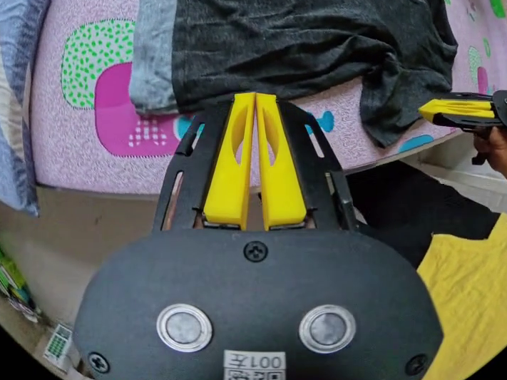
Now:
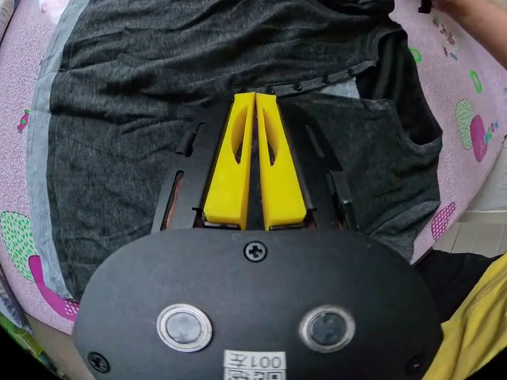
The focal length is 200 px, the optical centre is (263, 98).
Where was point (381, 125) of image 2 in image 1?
[424, 20]
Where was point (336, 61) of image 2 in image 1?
out of view
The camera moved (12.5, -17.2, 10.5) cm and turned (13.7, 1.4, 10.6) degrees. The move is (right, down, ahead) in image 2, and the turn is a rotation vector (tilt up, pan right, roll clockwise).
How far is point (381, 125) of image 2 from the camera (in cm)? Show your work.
Match in image 1: (424, 20)
Lens distortion: too large to triangulate
Depth ≈ 24.7 cm
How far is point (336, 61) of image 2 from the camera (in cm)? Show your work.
Match in image 1: out of view, so can't triangulate
Depth ≈ 27.1 cm
